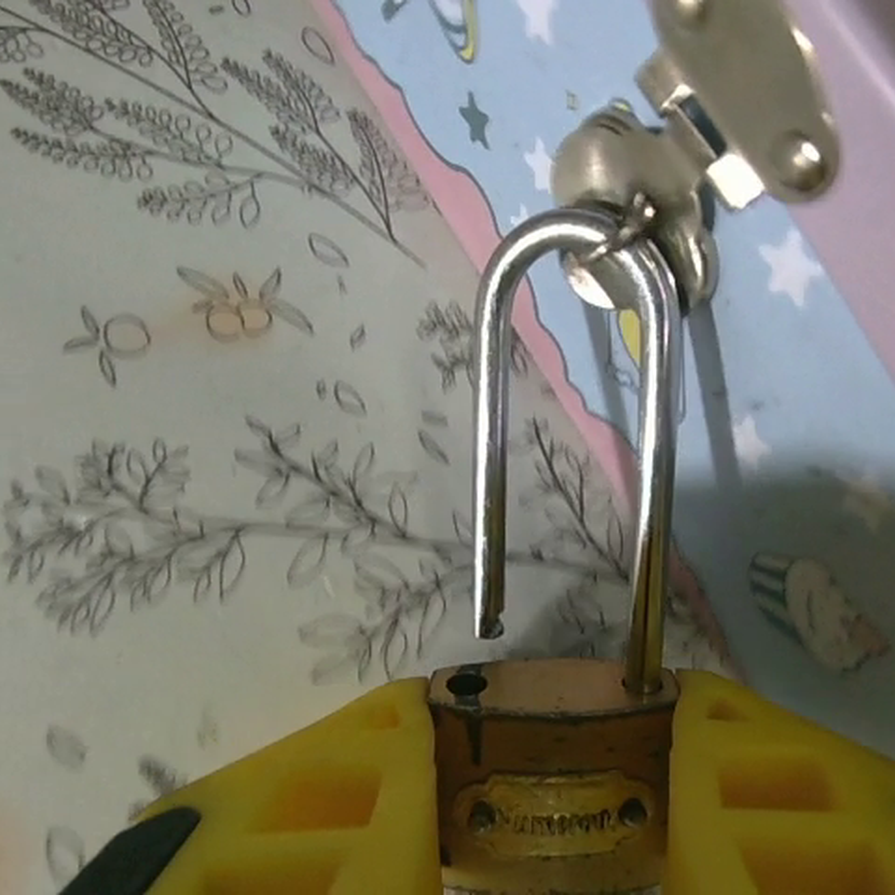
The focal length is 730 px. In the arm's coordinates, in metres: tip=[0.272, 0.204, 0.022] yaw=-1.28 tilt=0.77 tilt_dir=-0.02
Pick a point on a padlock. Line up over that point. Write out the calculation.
Padlock: at (552, 767)
Where the gripper would land: (548, 724)
Gap right in the picture ≈ -0.004 m
Gap up in the picture ≈ -0.003 m
Picture right, in the arm's axes = (cos(yaw), sin(yaw)) = (cos(-1.28), sin(-1.28)) = (0.287, -0.958)
Picture up, in the arm's axes = (-sin(yaw), cos(yaw)) = (0.958, 0.287)
Move = gap right × picture right + gap up × picture up = -0.004 × (0.287, -0.958) + (-0.003) × (0.958, 0.287) = (-0.004, 0.003) m
Target = tip + move = (0.272, 0.204) + (-0.004, 0.003) = (0.268, 0.207) m
Distance to move = √((-0.004)² + 0.003²) = 0.005 m
Lined up before the move (within 0.02 m)? 0.005 < 0.02, so yes
